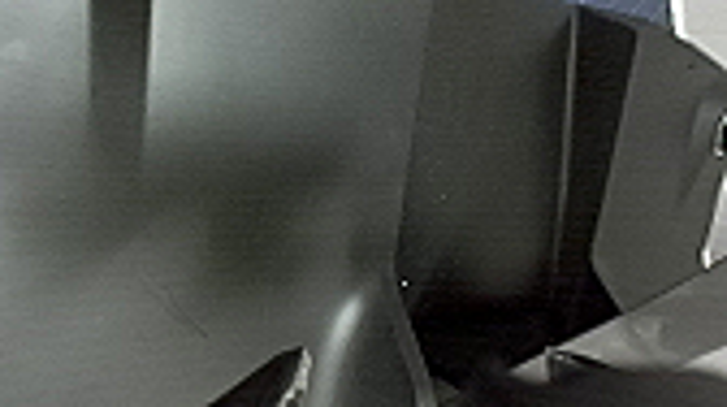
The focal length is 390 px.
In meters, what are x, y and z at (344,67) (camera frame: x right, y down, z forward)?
(-0.006, -0.066, 0.173)

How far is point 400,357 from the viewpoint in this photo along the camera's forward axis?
190 millimetres

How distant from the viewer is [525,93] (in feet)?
0.946

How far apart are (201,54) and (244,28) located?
20mm

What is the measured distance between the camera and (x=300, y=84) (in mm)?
165

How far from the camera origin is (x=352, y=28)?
0.563ft

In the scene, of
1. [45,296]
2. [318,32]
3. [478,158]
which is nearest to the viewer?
[45,296]

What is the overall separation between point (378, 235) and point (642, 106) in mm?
251

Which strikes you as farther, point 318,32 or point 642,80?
point 642,80

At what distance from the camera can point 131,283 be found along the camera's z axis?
0.147 meters

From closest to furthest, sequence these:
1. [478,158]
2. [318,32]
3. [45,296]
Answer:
[45,296] → [318,32] → [478,158]

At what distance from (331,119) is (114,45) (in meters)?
0.084

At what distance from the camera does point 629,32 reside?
0.283 metres

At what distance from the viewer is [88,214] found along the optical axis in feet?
0.446

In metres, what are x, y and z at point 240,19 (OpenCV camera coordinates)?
(-0.045, -0.075, 0.148)

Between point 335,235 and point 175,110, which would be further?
point 335,235

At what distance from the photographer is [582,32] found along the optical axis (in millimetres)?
308

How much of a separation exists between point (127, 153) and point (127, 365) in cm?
8.3

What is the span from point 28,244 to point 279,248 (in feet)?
0.288

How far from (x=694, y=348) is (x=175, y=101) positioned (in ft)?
0.659

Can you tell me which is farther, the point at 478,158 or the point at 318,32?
the point at 478,158

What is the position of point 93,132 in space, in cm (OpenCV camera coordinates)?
(-9.0, -2.8, 13.1)

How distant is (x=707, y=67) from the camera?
0.337 m
